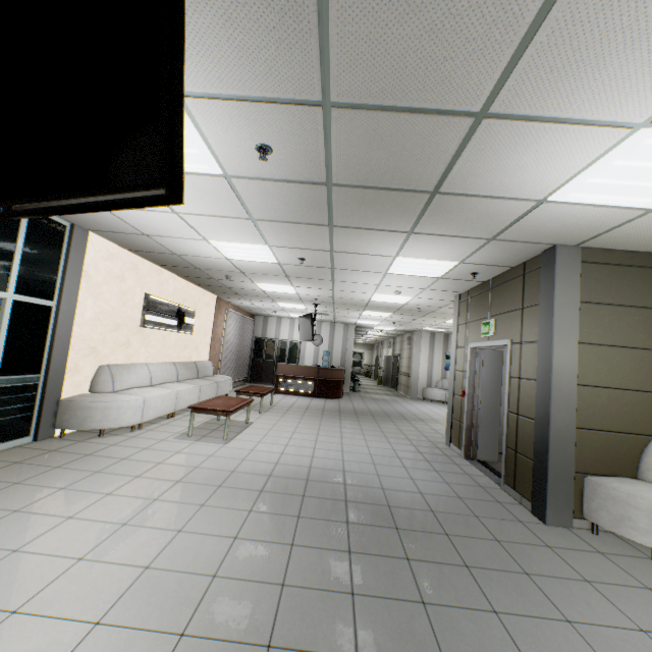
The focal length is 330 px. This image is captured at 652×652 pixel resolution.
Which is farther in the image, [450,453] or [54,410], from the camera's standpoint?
[450,453]

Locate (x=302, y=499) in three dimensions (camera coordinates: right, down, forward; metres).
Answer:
(-0.27, 1.99, 3.73)

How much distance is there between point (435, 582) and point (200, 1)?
396cm

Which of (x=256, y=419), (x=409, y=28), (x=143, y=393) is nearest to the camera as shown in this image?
(x=409, y=28)

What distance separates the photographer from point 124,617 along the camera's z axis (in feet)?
6.35

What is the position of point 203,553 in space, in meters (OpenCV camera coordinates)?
(-0.98, 1.81, 2.60)

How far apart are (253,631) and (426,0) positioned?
342 cm

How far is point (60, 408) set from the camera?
16.4 feet

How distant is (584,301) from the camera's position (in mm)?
3947

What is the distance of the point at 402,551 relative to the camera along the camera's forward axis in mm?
2900

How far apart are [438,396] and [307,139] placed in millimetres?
14141

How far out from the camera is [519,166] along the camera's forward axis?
101 inches

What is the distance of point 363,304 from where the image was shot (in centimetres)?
973

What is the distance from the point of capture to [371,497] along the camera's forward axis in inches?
156

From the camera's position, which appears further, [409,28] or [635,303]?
[635,303]

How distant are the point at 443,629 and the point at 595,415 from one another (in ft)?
10.2

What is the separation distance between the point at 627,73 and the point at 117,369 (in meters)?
7.32

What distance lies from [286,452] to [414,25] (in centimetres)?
532

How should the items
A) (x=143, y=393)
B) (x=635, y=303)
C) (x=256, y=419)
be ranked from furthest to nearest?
(x=256, y=419)
(x=143, y=393)
(x=635, y=303)

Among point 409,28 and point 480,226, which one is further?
point 480,226

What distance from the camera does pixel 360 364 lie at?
33.8 meters

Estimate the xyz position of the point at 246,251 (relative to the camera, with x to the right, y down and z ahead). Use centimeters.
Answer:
(-136, -128, 556)

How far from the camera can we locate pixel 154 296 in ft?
24.0
